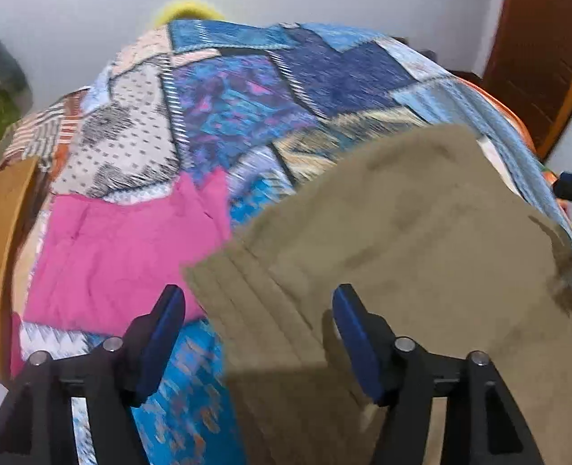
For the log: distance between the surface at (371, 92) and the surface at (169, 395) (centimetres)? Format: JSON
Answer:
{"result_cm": 45.4}
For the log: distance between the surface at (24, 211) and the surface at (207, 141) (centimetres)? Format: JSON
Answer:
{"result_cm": 37.7}
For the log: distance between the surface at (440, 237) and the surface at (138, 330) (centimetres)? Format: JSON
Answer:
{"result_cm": 19.2}
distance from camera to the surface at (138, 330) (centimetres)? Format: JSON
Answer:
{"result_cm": 7.5}
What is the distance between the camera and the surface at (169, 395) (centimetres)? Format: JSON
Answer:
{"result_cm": 18.5}
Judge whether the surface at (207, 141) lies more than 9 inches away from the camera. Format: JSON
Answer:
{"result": true}
